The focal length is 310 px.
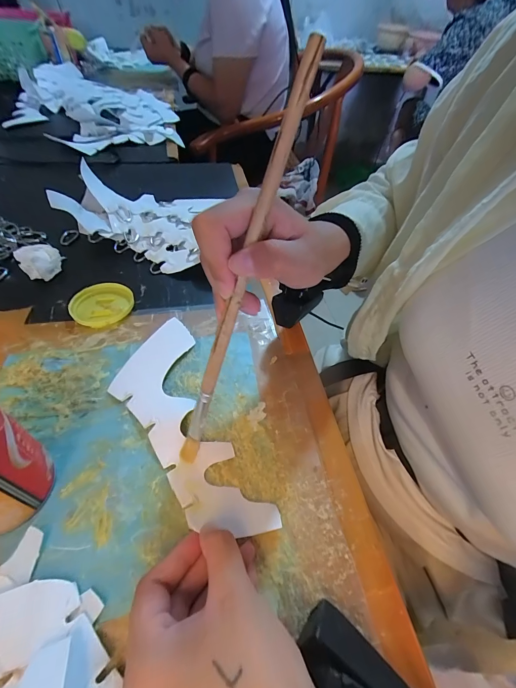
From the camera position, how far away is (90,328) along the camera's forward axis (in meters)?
0.330

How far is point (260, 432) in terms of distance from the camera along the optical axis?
27.4 centimetres

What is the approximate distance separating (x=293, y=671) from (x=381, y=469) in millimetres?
239

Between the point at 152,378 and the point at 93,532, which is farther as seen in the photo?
the point at 152,378

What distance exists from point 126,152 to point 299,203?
694 millimetres

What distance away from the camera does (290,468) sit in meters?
0.255

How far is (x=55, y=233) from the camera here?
0.687 metres

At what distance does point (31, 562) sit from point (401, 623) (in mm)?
242

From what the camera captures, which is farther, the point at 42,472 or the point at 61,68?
the point at 61,68

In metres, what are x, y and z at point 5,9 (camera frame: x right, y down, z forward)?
(-0.780, -1.035, 0.964)

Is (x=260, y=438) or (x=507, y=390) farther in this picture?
(x=260, y=438)

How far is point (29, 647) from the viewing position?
17.6 cm

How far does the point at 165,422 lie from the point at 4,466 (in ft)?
0.353

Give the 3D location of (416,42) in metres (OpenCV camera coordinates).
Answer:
(0.885, -1.684, 1.739)

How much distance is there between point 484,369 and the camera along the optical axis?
0.190 m

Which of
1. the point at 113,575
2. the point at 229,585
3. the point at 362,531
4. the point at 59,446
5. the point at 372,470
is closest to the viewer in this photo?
the point at 229,585

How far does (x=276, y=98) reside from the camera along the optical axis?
1.011 metres

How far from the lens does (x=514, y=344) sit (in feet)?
0.579

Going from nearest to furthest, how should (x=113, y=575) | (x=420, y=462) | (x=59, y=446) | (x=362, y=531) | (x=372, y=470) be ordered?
(x=113, y=575), (x=362, y=531), (x=59, y=446), (x=420, y=462), (x=372, y=470)

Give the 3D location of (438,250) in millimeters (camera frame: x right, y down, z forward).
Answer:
(120, -62, 206)

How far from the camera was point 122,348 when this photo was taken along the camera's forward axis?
31.7cm

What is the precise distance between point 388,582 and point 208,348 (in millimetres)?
242

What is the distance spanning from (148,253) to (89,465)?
10.69 inches
